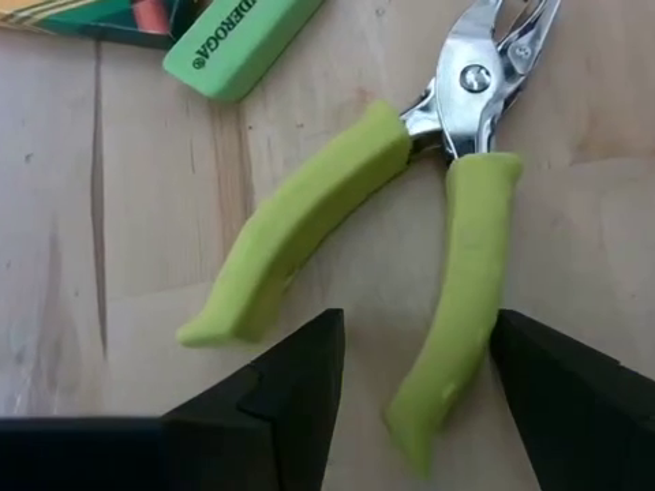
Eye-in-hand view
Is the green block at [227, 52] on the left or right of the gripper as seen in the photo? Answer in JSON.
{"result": "left"}
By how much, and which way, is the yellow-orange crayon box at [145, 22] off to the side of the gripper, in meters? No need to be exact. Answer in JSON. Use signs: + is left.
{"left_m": 0.08}
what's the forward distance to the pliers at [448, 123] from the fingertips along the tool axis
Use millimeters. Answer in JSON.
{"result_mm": 19}
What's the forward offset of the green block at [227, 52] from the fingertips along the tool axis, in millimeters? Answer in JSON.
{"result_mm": 34}
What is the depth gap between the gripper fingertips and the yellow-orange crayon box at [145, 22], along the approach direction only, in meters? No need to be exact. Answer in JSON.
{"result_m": 0.04}
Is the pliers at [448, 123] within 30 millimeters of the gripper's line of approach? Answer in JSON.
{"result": false}
